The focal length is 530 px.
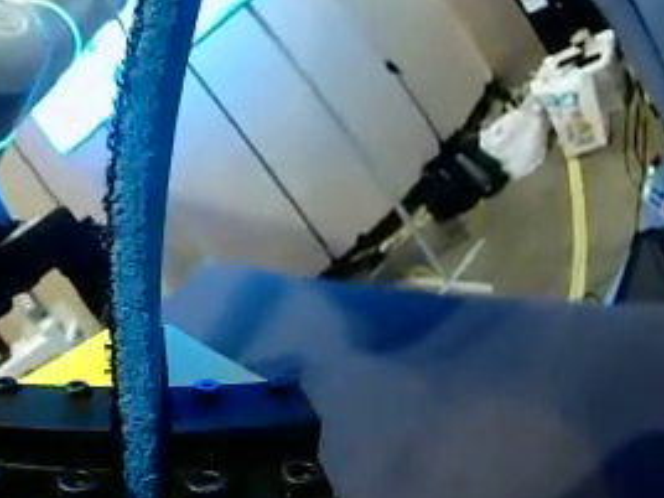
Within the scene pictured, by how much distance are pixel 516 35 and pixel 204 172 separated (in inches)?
74.32

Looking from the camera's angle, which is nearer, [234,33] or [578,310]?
[578,310]

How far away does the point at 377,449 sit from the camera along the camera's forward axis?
13.02 inches

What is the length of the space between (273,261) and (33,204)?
42.75 inches

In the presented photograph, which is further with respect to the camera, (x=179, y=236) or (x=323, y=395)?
(x=179, y=236)

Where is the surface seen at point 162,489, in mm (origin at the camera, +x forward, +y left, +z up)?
(76, 23, -40)

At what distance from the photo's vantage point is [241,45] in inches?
84.29

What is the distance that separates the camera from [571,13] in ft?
6.646

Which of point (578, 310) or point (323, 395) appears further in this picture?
point (323, 395)

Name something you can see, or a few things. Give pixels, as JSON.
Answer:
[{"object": "insole", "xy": [187, 16]}]

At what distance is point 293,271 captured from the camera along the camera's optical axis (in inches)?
93.21

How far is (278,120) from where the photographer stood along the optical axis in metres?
2.254

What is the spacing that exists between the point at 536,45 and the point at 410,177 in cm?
105.8

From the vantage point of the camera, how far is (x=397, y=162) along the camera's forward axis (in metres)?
2.537

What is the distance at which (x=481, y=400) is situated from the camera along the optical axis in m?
0.313

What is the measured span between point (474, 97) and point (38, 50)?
282.3 cm

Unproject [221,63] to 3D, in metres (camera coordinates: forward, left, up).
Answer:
(2.121, 0.459, 0.798)

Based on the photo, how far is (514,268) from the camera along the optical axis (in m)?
1.724
